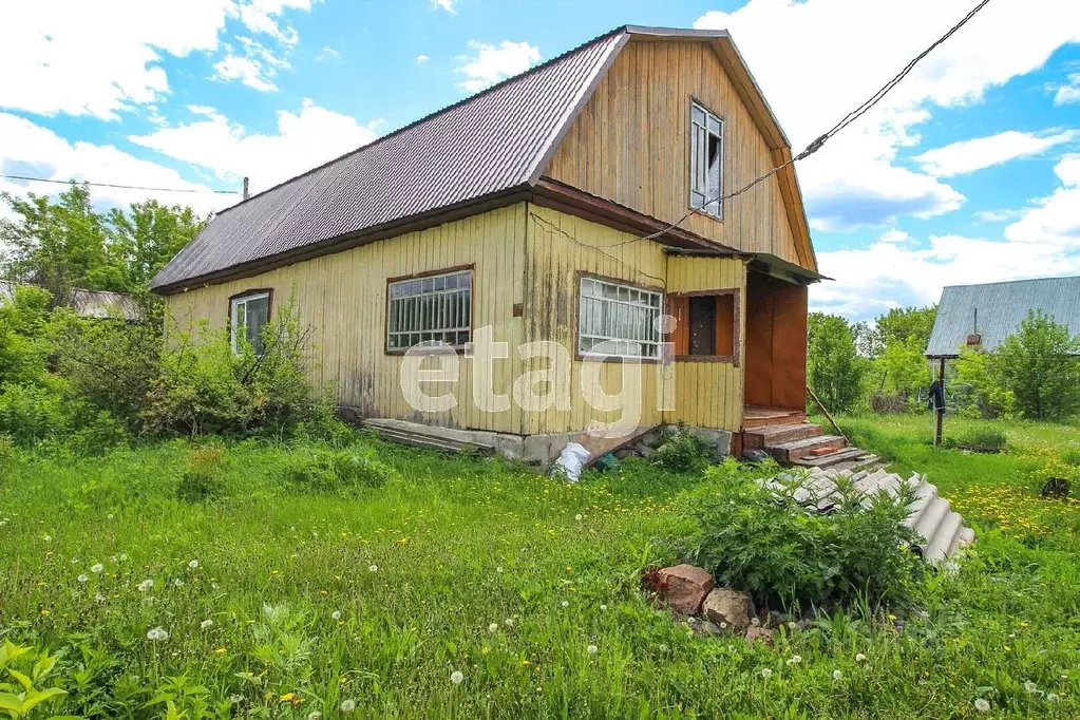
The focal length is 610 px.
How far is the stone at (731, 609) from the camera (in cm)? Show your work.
Edges: (701, 609), (753, 609)
True size ≈ 29.2 cm
Size in the image = 753 − 701 = 52 px
Depth = focal length × true size ÷ size in the image = 610 × 29.2 ÷ 52 = 342.5 cm
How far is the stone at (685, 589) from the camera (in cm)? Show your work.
Edges: (656, 586), (713, 586)
True size ≈ 33.1 cm
Size in the image = 713 − 656 = 57 px
Depth = focal length × true size ÷ size in the image = 610 × 33.1 ÷ 57 = 354.2 cm
